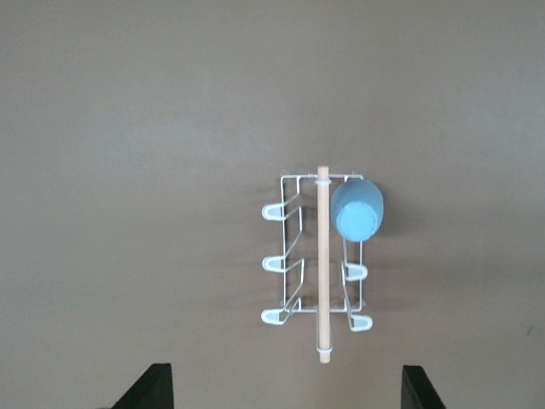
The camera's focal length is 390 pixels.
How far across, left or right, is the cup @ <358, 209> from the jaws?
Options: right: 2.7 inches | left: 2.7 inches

right: 2.7 inches

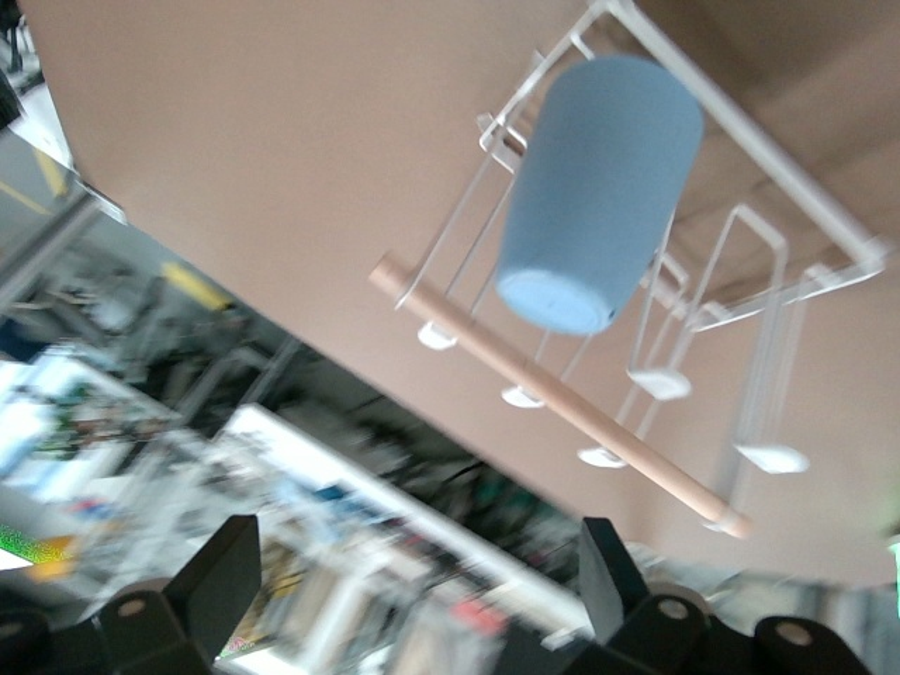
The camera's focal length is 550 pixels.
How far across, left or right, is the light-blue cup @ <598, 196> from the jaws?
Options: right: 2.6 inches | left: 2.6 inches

right: 2.6 inches

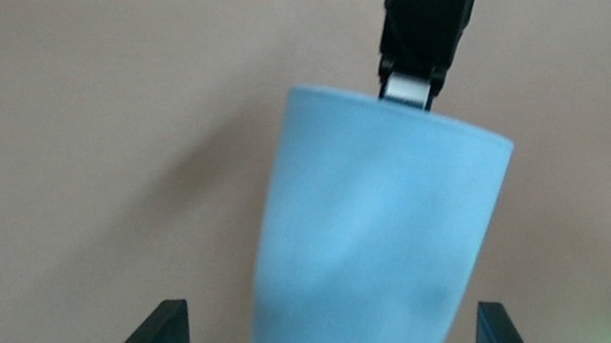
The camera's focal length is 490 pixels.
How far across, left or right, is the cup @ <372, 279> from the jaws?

Right: 0.6 inches.

